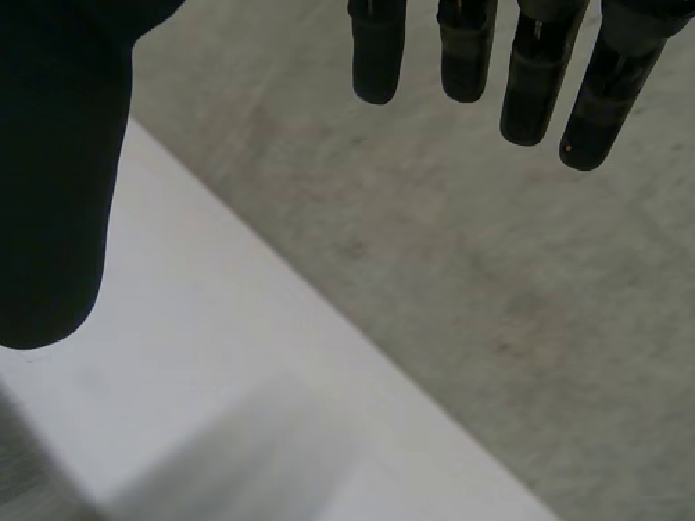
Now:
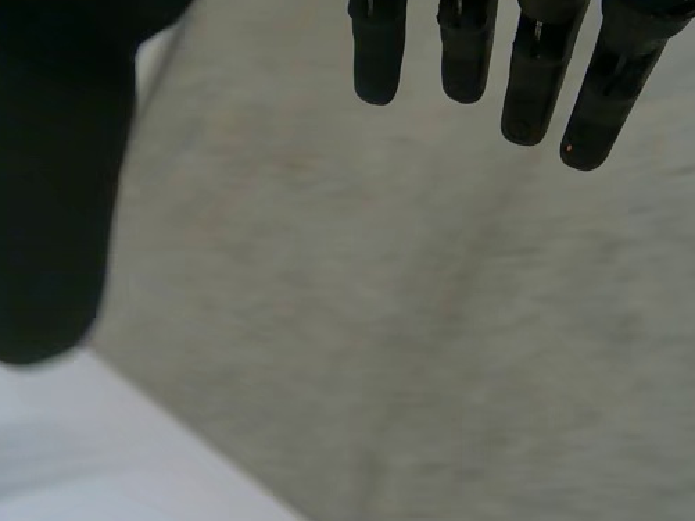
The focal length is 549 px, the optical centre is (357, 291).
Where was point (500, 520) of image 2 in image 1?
[374, 189]
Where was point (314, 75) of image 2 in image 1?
out of view
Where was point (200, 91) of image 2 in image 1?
out of view
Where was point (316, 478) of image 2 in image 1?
[206, 131]
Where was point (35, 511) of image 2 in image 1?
out of view
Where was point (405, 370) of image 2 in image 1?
[310, 23]
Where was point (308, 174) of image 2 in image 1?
out of view
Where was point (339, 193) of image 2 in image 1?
out of view
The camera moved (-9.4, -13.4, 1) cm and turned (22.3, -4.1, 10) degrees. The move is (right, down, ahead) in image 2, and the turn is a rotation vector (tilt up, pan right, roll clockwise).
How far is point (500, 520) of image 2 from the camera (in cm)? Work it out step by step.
In image 1: (374, 189)
Lens distortion: small
Without the rotation = (374, 189) rotated by (-22.3, 4.1, -10) degrees = (415, 399)
Disparity in y = 399 − 520 = -121 px
Pixels from centre = 399 − 291 = 108 px
Depth = (focal length × move down − pixels from centre × move ahead) ÷ disparity = (549 × (-13.4) − 108 × 1) ÷ (-121) = (-7356.6 − 108) ÷ (-121) = -7464.6 ÷ (-121) = 61.7 cm
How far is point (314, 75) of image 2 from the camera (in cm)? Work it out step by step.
In image 1: out of view, so can't triangulate
Depth by eye ≈ 75.5 cm
